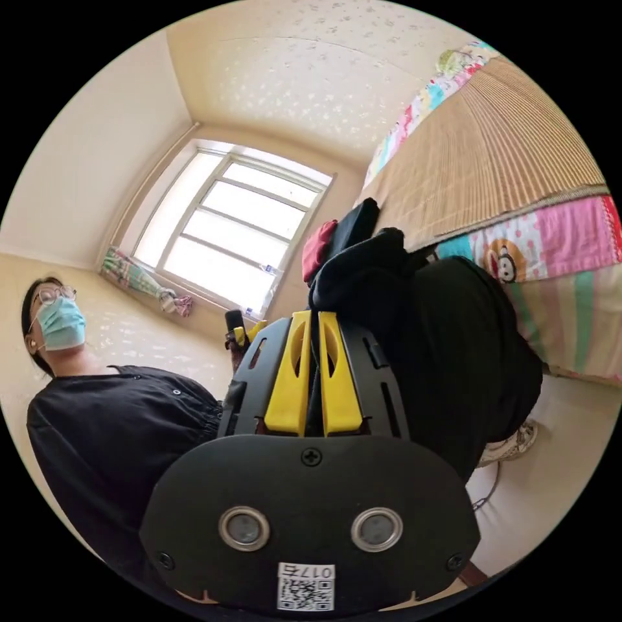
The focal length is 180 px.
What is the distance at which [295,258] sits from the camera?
1629mm

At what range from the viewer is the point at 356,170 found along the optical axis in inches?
62.34

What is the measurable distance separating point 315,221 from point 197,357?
1562 mm

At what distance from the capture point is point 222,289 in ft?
5.619

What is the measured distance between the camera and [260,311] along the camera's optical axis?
172.7 centimetres

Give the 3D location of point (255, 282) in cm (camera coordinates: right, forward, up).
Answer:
(-55.2, 176.0, 37.1)

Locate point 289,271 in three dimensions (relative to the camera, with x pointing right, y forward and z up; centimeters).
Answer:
(-19.0, 163.6, 45.0)

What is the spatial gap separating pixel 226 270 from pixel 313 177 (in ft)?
4.673

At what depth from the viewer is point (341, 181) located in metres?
1.580

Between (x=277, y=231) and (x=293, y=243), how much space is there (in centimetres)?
27.2

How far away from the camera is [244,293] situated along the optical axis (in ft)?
5.745

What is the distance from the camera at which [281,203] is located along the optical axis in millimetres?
1738

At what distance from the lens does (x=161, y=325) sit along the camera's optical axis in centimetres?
122.2

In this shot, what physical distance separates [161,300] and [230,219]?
1.085m

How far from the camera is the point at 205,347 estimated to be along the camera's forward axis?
1337 mm

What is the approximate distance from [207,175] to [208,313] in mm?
1701

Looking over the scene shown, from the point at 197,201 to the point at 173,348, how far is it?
1670 millimetres

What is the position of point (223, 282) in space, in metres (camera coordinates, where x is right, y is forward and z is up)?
(-0.894, 1.710, 0.376)
